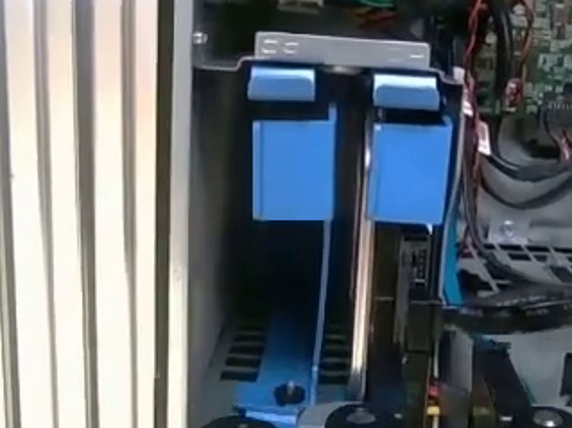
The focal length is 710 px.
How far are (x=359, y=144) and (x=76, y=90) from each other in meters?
0.19

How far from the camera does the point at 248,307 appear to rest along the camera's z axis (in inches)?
11.70

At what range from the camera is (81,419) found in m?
0.22

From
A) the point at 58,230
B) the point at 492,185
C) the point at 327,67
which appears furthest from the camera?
the point at 58,230

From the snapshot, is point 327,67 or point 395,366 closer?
point 327,67

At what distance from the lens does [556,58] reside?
302 millimetres

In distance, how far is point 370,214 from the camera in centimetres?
18.7

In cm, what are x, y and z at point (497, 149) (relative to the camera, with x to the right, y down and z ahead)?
(9.8, -3.0, 31.9)

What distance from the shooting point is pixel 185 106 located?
0.555 feet

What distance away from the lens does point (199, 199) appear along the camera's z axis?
19.2 centimetres

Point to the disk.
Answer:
(398, 299)

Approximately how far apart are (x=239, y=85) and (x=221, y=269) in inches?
2.90

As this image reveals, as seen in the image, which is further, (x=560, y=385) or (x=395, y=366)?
(x=560, y=385)

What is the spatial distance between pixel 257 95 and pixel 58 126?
0.19 metres

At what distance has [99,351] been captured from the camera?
0.21m

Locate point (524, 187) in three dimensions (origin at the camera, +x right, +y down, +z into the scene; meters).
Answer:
(0.113, -0.012, 0.327)

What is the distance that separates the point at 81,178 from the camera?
0.35 meters

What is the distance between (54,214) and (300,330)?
0.14 metres
